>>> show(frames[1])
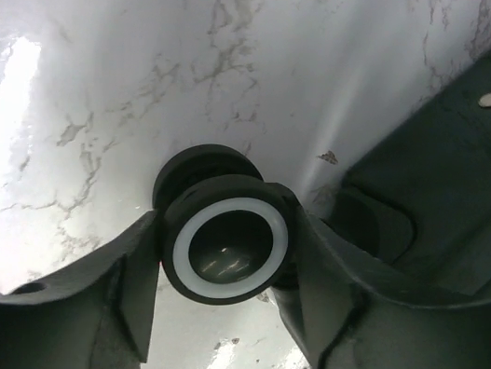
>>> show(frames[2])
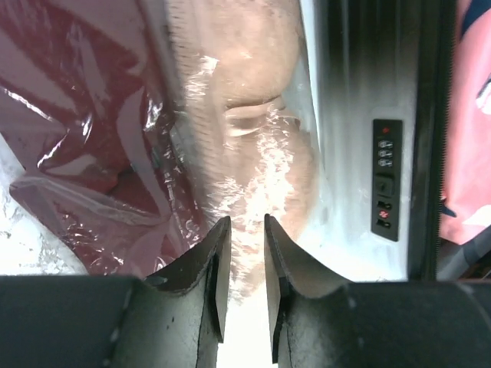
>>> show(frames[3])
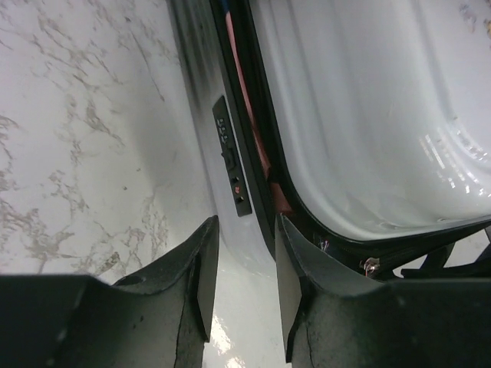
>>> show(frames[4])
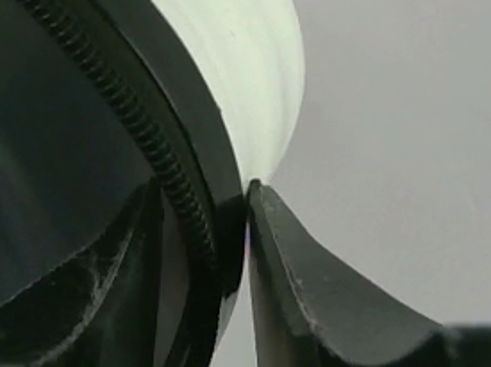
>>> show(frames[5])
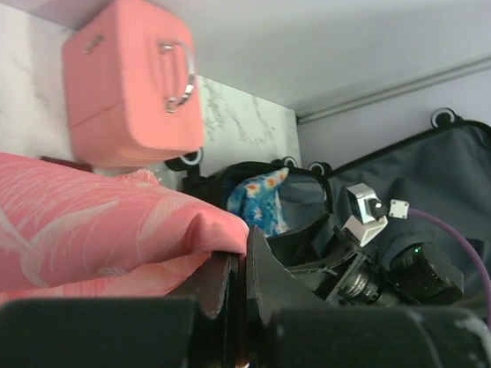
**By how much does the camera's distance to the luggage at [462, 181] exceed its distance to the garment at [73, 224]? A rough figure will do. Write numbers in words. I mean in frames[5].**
Sixty-three centimetres.

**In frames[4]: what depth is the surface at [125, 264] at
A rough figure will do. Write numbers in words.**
Ten centimetres.

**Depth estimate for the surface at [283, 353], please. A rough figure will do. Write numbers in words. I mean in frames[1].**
Twenty-five centimetres.

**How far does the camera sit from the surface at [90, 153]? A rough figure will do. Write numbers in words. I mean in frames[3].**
Twenty-eight centimetres.

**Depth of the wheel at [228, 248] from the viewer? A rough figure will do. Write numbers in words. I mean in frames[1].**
Fourteen centimetres.

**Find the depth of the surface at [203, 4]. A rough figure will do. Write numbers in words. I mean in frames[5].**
Forty-nine centimetres.

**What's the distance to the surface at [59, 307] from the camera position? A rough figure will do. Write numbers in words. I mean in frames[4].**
Nine centimetres.

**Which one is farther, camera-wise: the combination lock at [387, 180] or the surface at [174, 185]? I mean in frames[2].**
The combination lock at [387, 180].

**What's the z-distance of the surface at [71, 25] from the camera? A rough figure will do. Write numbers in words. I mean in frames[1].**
Fourteen centimetres.

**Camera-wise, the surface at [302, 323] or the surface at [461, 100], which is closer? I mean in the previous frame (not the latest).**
The surface at [302, 323].

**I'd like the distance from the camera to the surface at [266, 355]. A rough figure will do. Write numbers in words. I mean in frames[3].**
Thirty-three centimetres.

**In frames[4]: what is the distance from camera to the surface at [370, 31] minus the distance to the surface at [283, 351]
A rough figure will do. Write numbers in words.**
Fourteen centimetres.

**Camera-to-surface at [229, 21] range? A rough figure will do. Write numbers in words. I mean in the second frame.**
Sixteen centimetres.

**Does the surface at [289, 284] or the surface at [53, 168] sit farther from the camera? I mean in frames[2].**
The surface at [53, 168].

